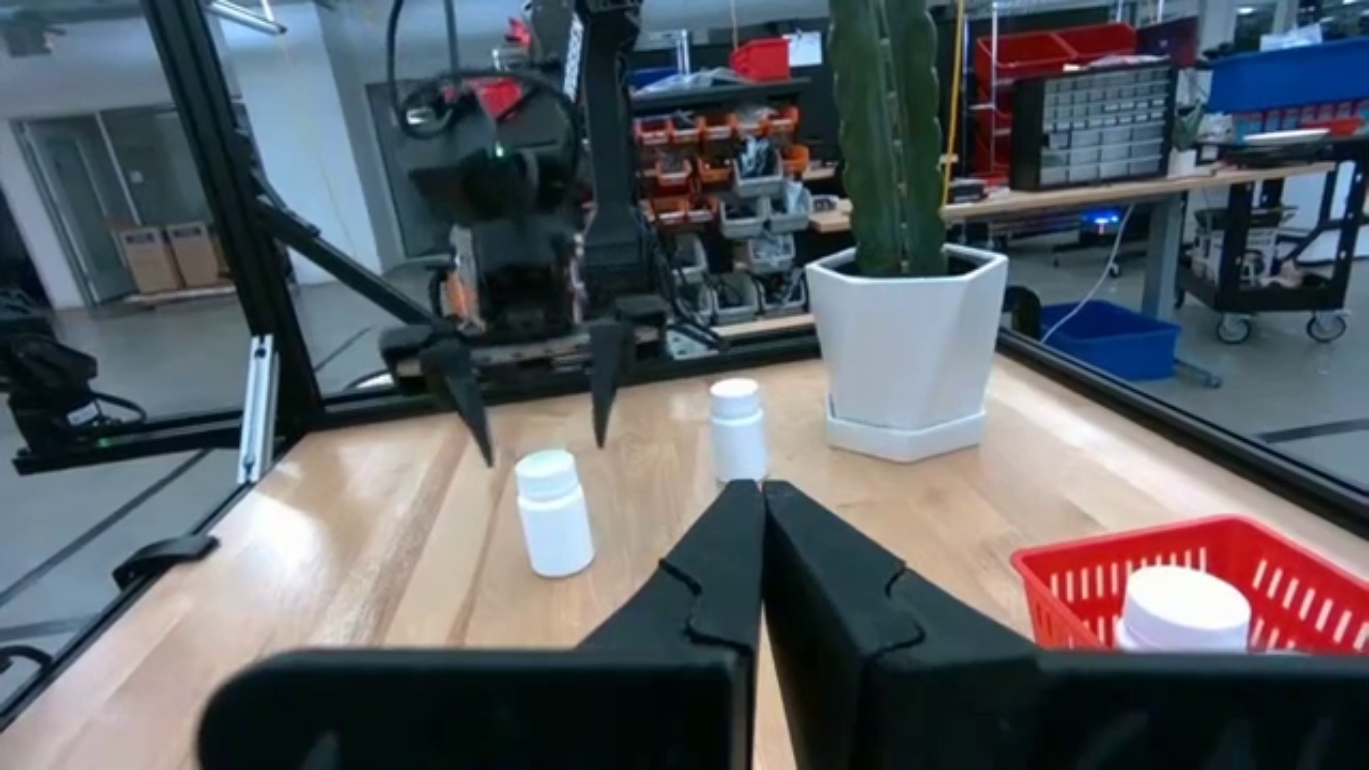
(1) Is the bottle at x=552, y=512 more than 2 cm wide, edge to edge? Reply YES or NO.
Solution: YES
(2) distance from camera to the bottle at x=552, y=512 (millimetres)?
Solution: I'd estimate 412 mm.
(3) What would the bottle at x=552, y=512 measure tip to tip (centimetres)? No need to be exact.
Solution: around 8 cm
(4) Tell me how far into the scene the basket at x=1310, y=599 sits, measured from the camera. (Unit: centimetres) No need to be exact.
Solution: I'd estimate 28 cm.
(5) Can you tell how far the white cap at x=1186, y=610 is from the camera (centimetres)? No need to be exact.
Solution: Depth: 24 cm.
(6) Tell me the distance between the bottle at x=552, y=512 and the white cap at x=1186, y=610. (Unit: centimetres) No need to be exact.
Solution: I'd say 31 cm.
